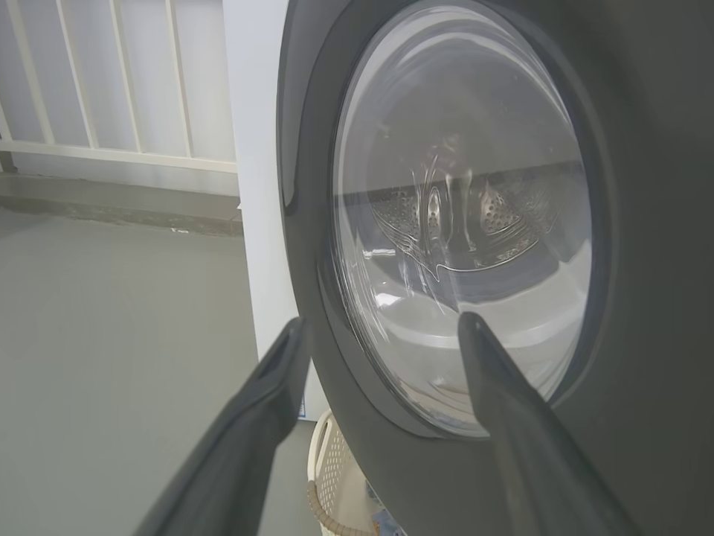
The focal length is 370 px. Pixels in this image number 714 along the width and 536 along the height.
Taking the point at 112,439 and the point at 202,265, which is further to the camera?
the point at 202,265

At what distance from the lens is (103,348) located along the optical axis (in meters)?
0.839

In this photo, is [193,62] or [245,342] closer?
[245,342]

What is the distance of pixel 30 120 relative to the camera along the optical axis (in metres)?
1.342

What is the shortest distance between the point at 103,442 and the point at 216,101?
0.962m

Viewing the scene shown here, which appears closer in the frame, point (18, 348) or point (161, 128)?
point (18, 348)

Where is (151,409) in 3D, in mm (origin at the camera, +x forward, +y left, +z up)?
(705, 365, -252)

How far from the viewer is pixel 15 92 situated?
4.275 ft

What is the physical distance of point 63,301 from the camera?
38.38 inches

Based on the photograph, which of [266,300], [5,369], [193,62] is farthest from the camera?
[193,62]

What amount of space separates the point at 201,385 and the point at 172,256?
58.1 cm

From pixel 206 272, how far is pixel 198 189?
0.415 meters

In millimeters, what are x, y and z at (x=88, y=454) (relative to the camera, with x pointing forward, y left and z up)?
(625, 422, -294)

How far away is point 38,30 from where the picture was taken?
1.163m

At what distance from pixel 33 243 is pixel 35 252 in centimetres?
7.5

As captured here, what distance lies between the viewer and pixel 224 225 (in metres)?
1.299

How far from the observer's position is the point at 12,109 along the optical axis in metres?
1.338

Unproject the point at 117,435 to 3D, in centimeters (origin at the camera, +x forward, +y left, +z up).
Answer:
(65.6, 39.4, -27.7)

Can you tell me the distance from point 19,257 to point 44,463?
80.8 centimetres

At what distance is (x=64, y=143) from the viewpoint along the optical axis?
1.345 meters

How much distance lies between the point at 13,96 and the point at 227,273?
101.0 centimetres

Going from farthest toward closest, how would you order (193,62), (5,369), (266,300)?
(193,62), (5,369), (266,300)

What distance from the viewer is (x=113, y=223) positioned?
4.530 ft
